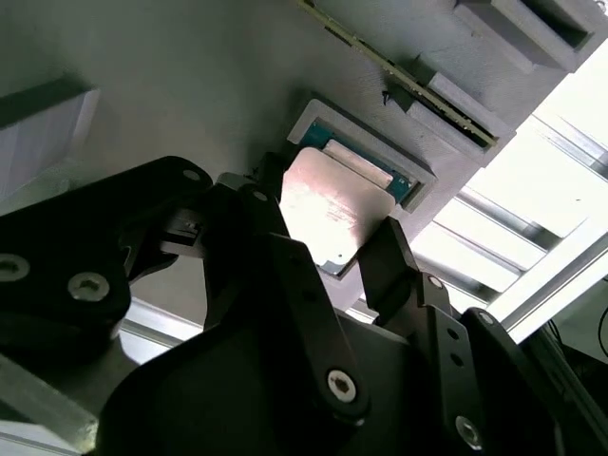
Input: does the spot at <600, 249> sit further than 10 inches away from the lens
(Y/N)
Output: N
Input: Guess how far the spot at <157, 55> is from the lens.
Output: It's roughly 5.2 inches from the lens.
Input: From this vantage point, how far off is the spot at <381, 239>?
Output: Roughly 5.7 inches from the viewpoint.
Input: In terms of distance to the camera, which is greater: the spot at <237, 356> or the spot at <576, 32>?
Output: The spot at <576, 32> is farther.
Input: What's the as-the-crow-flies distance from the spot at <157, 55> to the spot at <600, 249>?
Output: I'd say 8.5 inches.
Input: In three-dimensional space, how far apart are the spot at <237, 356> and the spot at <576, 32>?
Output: Around 5.1 inches, point to point.
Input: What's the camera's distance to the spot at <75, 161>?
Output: 6.1 inches.
